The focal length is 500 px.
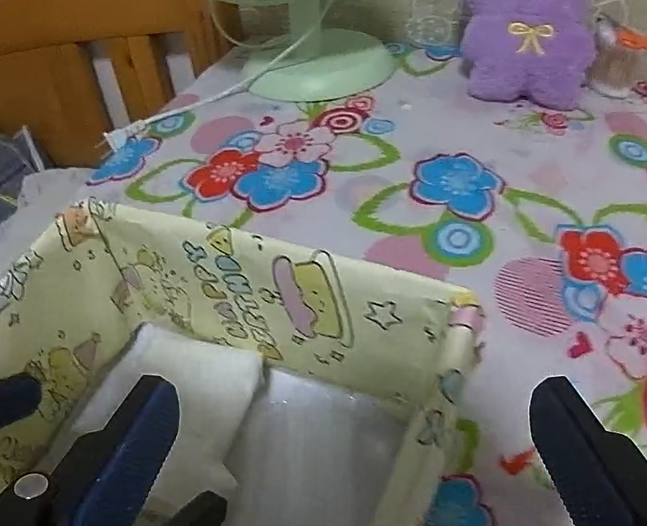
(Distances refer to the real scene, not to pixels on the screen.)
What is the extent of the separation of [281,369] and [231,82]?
0.392m

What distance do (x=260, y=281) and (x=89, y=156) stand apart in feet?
2.681

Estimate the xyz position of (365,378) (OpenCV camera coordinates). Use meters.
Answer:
(0.018, 0.052, 0.219)

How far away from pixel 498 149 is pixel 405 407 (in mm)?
263

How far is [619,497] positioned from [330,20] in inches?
25.27

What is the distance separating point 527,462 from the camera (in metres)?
0.215

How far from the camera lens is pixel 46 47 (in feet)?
2.335

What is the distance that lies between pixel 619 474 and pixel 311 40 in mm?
510

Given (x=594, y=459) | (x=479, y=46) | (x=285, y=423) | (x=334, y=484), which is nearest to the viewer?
(x=594, y=459)

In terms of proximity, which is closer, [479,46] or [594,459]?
[594,459]

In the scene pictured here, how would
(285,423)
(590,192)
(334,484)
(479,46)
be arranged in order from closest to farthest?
(334,484) < (285,423) < (590,192) < (479,46)

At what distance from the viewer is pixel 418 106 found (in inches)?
18.10

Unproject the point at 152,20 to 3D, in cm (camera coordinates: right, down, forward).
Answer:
(-25.0, -34.4, 62.2)

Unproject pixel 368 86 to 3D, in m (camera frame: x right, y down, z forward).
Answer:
(0.045, -0.182, 0.491)

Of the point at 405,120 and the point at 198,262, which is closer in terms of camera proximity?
the point at 198,262

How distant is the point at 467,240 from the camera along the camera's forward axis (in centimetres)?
32.5

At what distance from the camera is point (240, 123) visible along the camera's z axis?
1.521 feet

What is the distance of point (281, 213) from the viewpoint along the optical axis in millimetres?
362

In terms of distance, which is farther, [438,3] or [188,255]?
[438,3]

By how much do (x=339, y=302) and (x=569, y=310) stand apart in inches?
6.47

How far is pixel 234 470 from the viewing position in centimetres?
21.9

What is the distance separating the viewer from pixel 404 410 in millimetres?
227

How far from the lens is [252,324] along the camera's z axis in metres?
0.229
